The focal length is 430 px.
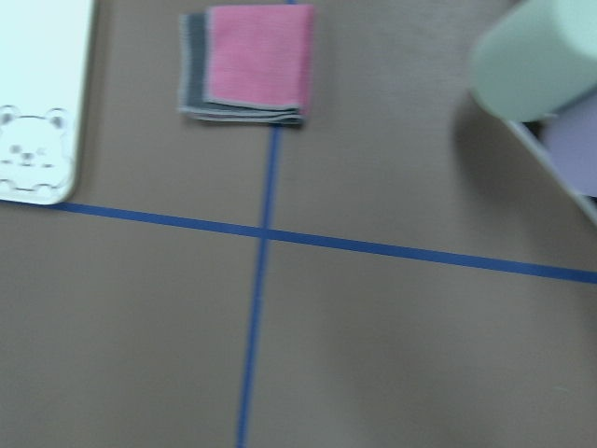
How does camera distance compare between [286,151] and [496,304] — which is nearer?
[496,304]

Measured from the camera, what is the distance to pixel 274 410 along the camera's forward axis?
42.6 cm

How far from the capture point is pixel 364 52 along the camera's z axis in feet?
1.369

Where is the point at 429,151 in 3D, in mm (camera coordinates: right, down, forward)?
(124, -67, 408)

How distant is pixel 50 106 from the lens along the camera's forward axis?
479 mm

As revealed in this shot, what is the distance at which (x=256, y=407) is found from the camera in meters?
0.429

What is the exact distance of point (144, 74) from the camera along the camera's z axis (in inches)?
18.15

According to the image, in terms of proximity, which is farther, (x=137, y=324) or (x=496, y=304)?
(x=137, y=324)

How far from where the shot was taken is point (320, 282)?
1.390 feet

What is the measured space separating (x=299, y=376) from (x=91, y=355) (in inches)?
8.88

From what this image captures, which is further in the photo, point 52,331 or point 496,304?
point 52,331

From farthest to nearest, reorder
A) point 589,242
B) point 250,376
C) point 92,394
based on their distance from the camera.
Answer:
1. point 92,394
2. point 250,376
3. point 589,242

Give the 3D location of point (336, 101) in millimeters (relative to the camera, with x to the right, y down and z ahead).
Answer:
(37, -119, 422)

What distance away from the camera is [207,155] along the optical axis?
444 mm

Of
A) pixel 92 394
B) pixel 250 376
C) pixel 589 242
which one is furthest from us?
pixel 92 394

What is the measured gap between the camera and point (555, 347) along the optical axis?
15.00 inches

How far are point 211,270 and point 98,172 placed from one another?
0.167 meters

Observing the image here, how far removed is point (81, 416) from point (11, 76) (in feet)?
1.279

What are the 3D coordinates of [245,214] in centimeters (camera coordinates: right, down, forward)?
(-5.4, -0.8, 43.5)

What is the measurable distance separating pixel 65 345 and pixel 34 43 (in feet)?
1.122

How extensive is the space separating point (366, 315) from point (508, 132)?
0.213 meters

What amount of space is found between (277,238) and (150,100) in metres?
0.201

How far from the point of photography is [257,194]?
43.5cm
